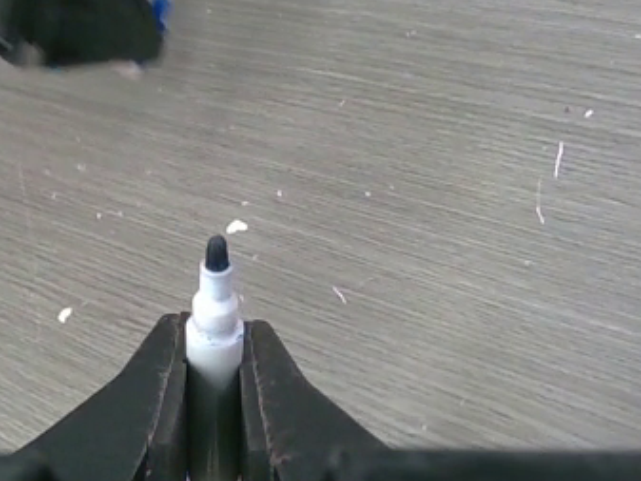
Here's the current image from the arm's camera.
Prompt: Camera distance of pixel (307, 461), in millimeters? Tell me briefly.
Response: The estimated depth of pixel (307, 461) from the camera is 77 mm.

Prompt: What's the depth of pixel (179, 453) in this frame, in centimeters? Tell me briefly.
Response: Measured from the camera, pixel (179, 453) is 10.9 cm away.

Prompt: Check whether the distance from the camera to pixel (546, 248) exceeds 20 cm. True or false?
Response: True

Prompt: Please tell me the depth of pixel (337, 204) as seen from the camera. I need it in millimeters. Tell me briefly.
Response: The camera is separated from pixel (337, 204) by 367 mm.

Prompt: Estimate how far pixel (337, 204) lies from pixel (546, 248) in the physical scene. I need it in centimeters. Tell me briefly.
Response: Pixel (337, 204) lies at a distance from pixel (546, 248) of about 9.6 cm.

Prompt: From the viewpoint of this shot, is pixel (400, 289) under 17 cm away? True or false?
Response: False

